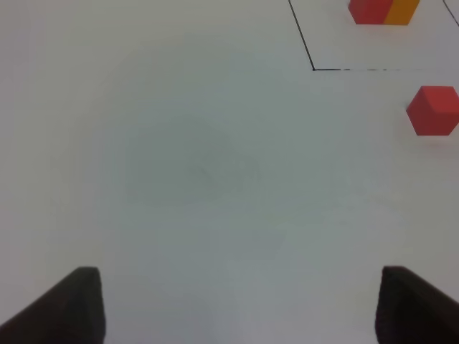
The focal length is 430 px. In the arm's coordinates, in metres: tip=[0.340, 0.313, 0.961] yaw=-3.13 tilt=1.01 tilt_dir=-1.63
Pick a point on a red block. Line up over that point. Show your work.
Red block: pixel (434, 110)
Where the gripper would land: below the image
Offset right in the image ≈ 0.233 m
Offset up in the image ≈ 0.272 m
Image right, in the arm's axes = (cos(yaw), sin(yaw)) = (cos(-3.13), sin(-3.13)) = (-1.000, -0.012)
Image up, in the arm's axes = (-sin(yaw), cos(yaw)) = (0.012, -1.000)
Move = offset right · image right + offset up · image up = 0.233 · (-1.000, -0.012) + 0.272 · (0.012, -1.000) = (-0.230, -0.275) m
Target = tip + move = (0.340, 0.313) + (-0.230, -0.275) = (0.110, 0.038) m
Length of the move = √((-0.230)² + (-0.275)²) = 0.359 m
Lined up already (within 0.02 m)? 0.359 ≥ 0.02, so no
